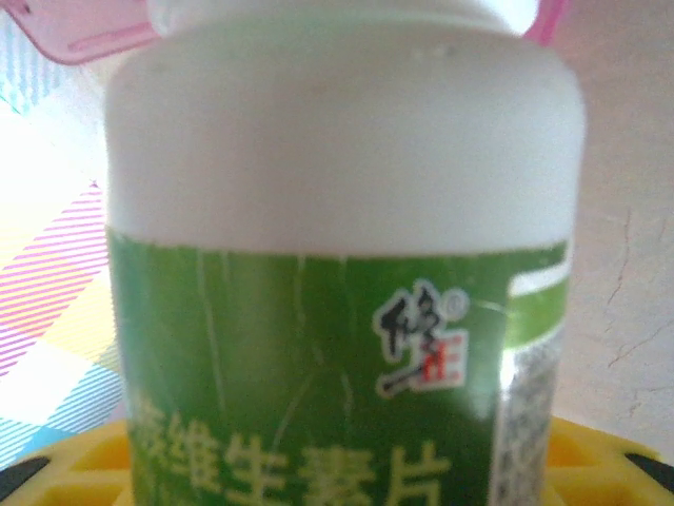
Q: How far back from the lens is the spot at <52, 413>? Tell me briefly.
A: 51.4 cm.
Q: What distance is the spot at <54, 483> from the camera at? Tell me briefly.
A: Roughly 5.6 cm.
Q: How far back from the lens is the spot at <30, 276>? Tell me briefly.
A: About 42.6 cm.
Q: Distance from the spot at <30, 276> to the spot at <650, 183>? Answer in a sentence.
A: It's about 51.2 cm.
Q: Check which of the spot at <555, 434> and the spot at <580, 364> is farther from the camera. Answer in a sentence.
A: I think the spot at <580, 364>.
Q: Find the depth of the spot at <655, 189>. Tell me briefly.
A: Roughly 8.4 cm.
Q: The spot at <650, 183> — depth? Tell me briefly.
A: Approximately 8.3 cm.
